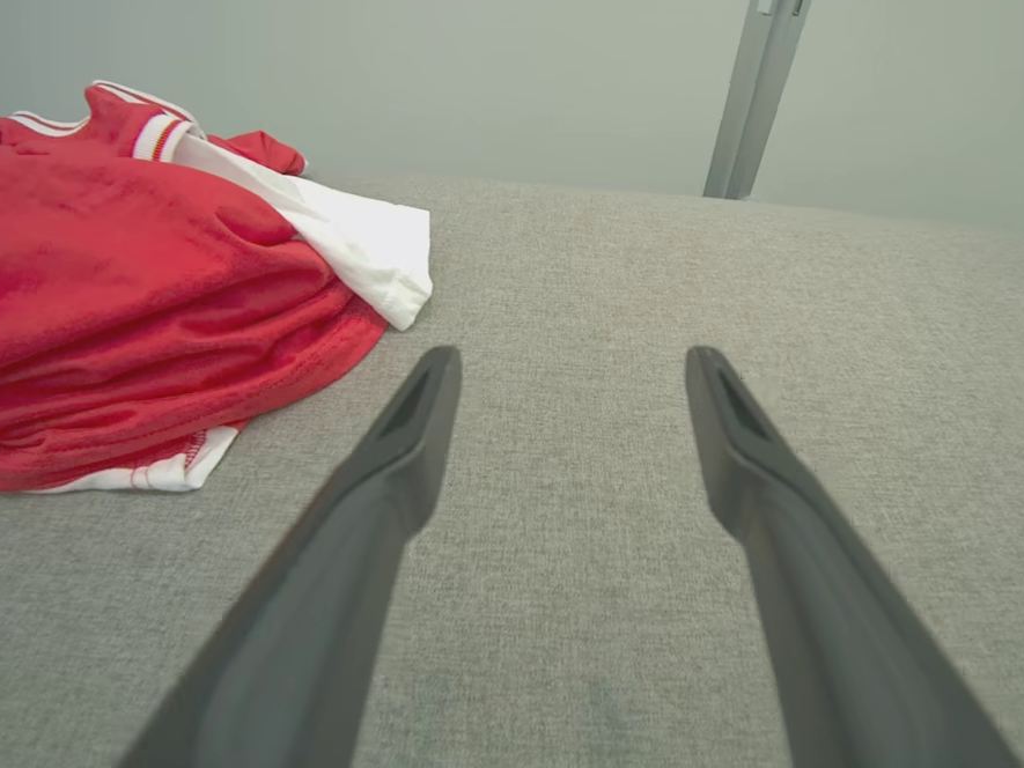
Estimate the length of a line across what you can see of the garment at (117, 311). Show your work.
Real span: about 15.0 cm
Edge pixels: (57, 493), (183, 111)
Apparent span = sqrt((183 - 57)^2 + (493 - 111)^2) = 402 px
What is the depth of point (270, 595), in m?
0.060
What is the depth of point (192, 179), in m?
0.201
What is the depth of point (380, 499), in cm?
7.5
